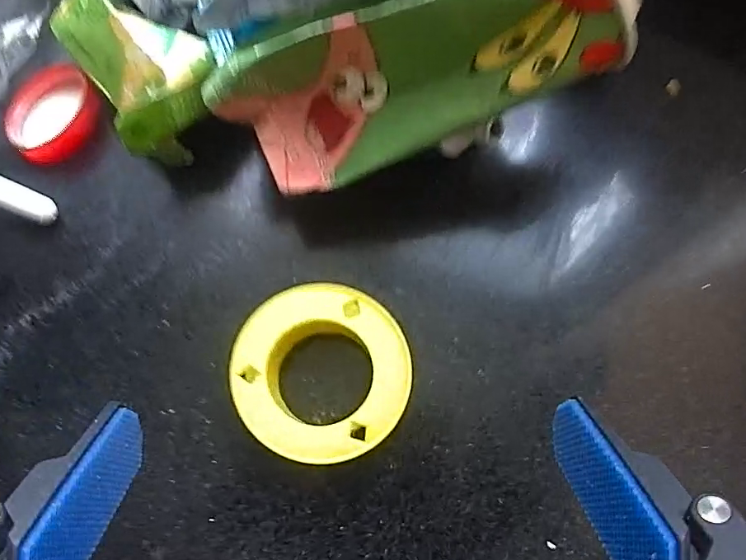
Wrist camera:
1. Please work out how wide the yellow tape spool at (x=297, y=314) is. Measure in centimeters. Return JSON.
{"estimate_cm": 5.6}
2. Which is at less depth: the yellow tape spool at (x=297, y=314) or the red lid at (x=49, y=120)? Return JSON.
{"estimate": "yellow tape spool"}
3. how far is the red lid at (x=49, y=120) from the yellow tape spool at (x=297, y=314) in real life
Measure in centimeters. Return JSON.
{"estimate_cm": 16.9}
